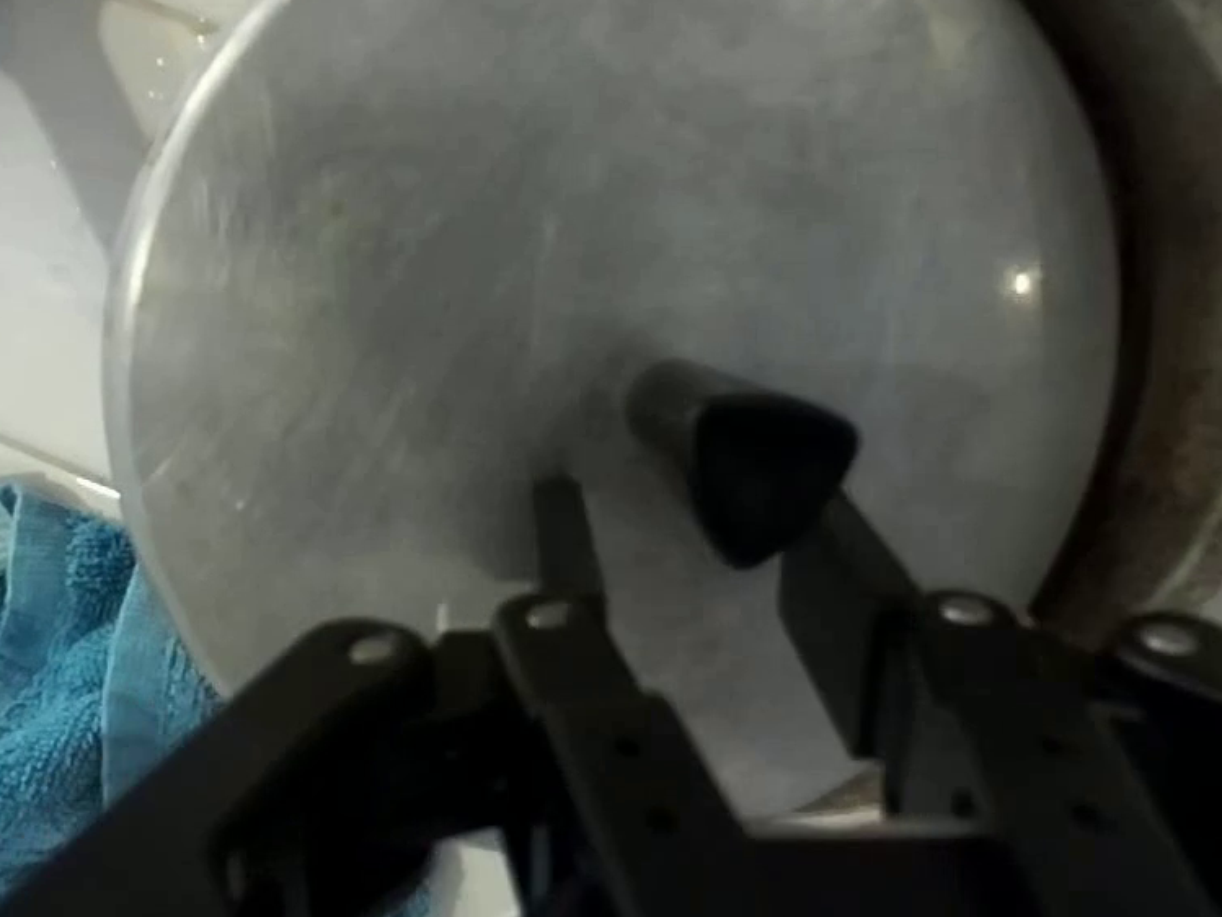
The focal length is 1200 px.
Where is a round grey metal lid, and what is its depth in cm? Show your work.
Position in the image: (632, 116)
Edges: (144, 177), (1104, 410)
Size in the image = sqrt((1104 - 144)^2 + (410 - 177)^2) = 988 px
True size: about 14.1 cm
Depth = focal length * true size / size in the image = 1200 * 14.1 / 988 = 17.1 cm
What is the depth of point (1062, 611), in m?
0.19
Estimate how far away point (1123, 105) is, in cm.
17.4
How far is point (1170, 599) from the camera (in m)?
0.18
